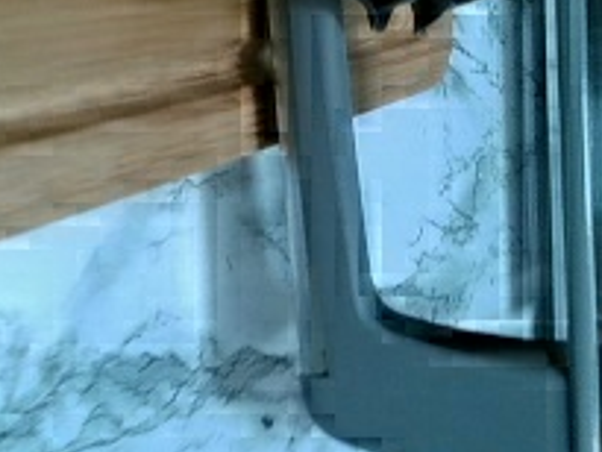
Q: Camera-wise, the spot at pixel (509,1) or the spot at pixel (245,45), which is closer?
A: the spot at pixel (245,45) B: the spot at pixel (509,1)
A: A
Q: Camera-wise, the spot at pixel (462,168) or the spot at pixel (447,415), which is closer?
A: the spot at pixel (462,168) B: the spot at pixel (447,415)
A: B
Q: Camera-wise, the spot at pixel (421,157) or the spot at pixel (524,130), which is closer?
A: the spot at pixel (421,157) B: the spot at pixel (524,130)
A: A
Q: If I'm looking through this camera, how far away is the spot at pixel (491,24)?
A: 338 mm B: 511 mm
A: A
